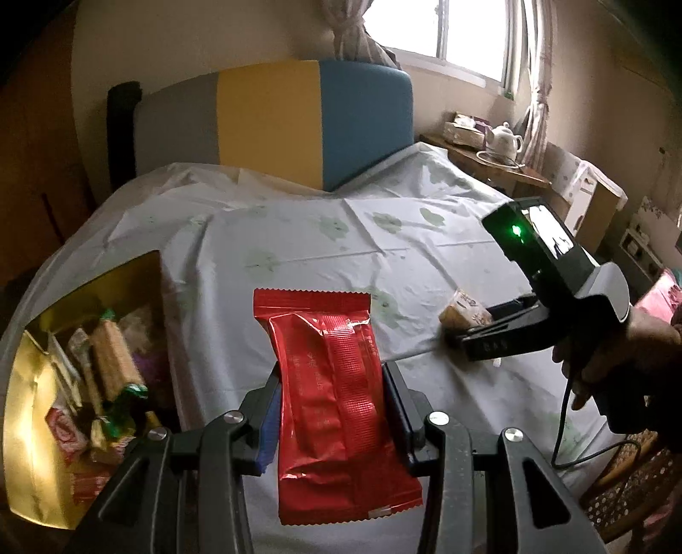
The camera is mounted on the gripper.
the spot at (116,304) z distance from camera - 24.8 centimeters
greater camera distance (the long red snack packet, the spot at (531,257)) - the spot at (531,257)
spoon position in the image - not in the image
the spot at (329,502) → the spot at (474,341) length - 15.5 centimeters
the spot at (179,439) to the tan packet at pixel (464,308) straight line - 26.2 centimeters
